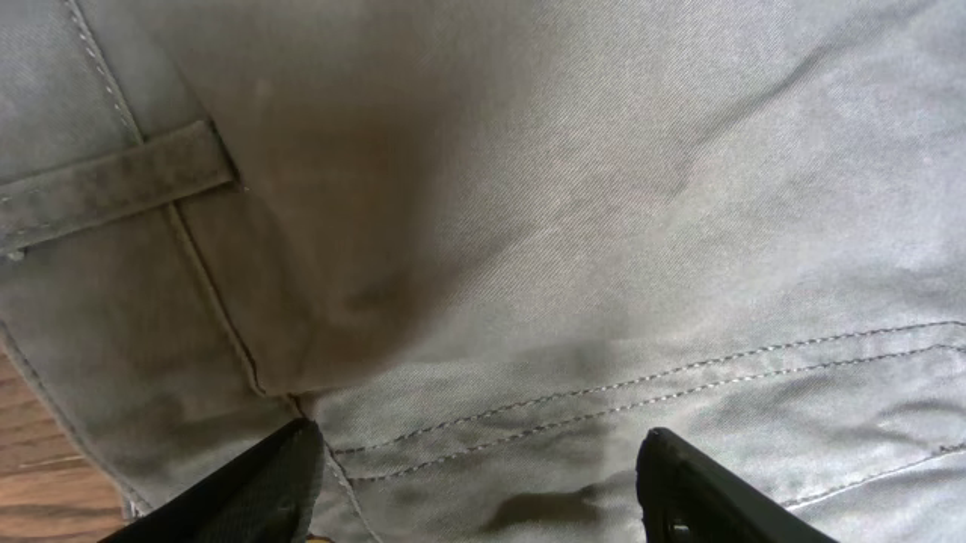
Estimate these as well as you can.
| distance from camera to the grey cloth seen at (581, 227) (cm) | 10.2 |
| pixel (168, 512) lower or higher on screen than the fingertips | lower |
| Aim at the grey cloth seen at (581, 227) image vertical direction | up |
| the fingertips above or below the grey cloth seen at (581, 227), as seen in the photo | below |
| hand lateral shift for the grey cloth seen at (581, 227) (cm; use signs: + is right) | +2.1 |
